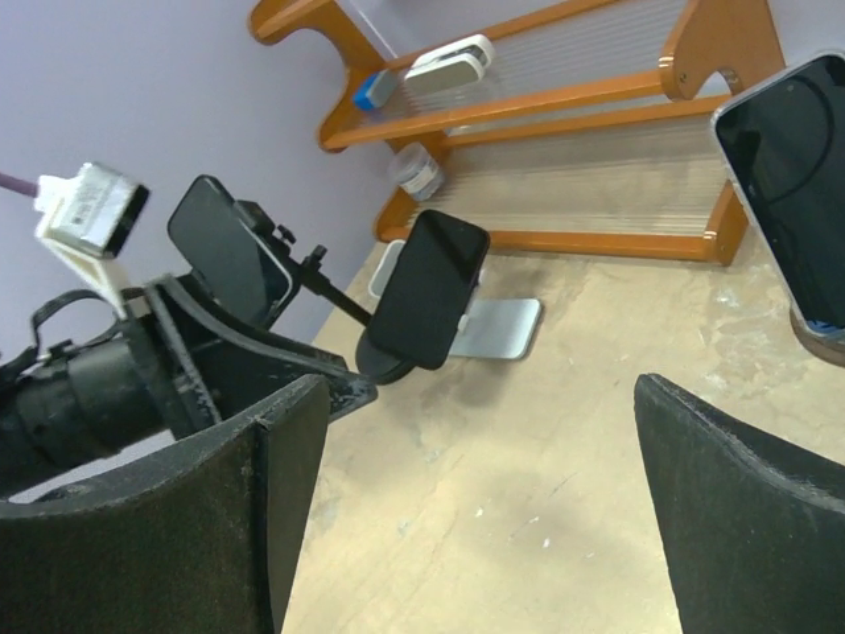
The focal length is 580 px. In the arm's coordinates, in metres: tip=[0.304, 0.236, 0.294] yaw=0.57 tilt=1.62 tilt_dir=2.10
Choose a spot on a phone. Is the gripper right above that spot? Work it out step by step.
Phone: pixel (828, 192)
Spot straight below the gripper: (771, 628)
Error right in the image ~ 0.121 m
Error up in the image ~ 0.173 m
Image right, in the arm's axes = (cos(yaw), sin(yaw)) = (cos(0.57), sin(0.57)) = (0.842, 0.540)
Image up, in the arm's axes = (-sin(yaw), cos(yaw)) = (-0.540, 0.842)
Move = error right * image right + error up * image up = 0.121 * (0.842, 0.540) + 0.173 * (-0.540, 0.842) = (0.008, 0.211) m
New position = tip + move = (0.304, 0.236) + (0.008, 0.211) = (0.312, 0.447) m
Length of the move = sqrt(0.008**2 + 0.211**2) = 0.211 m
Lined up (within 0.02 m)? 0.211 >= 0.02, so no
